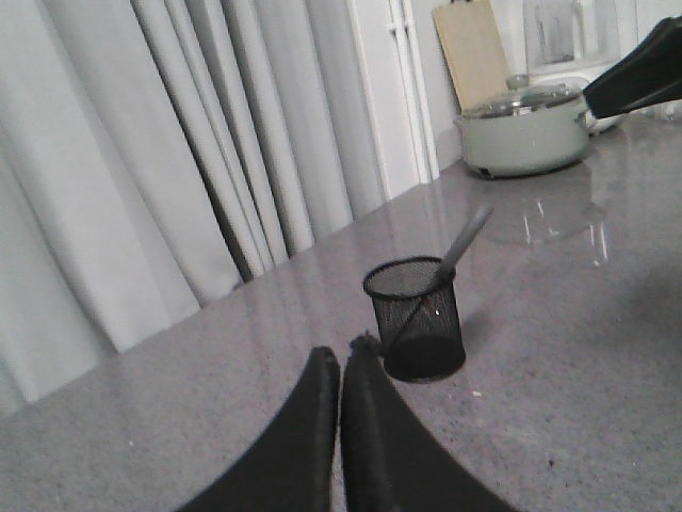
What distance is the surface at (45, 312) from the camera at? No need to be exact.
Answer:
0.59 m
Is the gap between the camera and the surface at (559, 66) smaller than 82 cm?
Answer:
no
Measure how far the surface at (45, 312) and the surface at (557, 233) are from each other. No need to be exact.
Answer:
0.66 m
